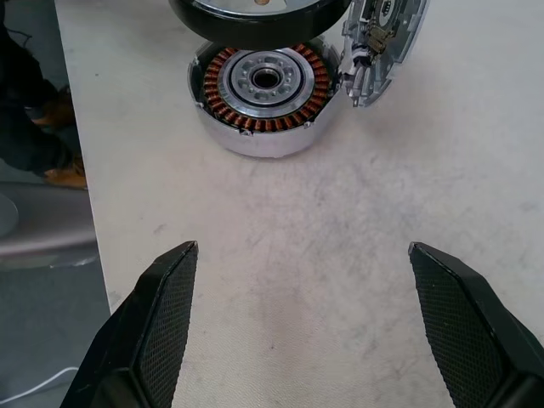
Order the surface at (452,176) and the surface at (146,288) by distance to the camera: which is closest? surface at (146,288)
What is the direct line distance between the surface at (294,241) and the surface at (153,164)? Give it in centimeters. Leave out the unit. 10.0
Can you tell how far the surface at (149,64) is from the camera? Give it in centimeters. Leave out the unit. 24.9
